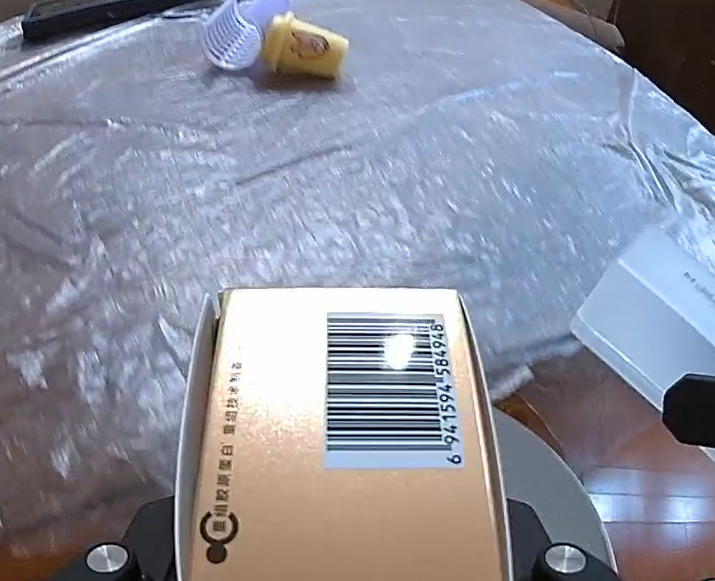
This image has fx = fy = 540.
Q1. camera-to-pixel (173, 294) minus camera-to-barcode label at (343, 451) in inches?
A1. 3.9

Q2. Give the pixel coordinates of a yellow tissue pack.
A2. yellow tissue pack not visible

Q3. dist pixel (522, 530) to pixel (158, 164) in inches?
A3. 8.2

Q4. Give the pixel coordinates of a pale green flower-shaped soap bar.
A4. not visible

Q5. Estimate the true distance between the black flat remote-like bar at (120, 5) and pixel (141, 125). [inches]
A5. 6.5

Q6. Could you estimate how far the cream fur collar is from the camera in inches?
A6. not found

